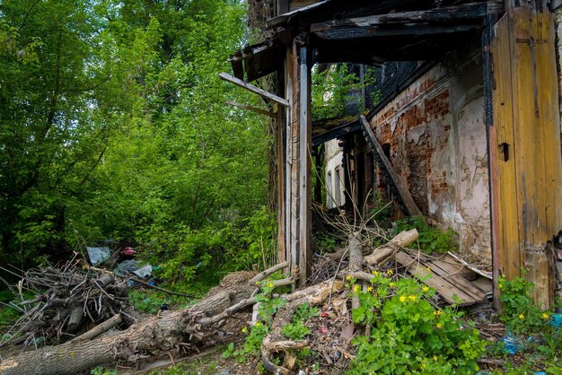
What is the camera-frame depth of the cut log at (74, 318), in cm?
460.5
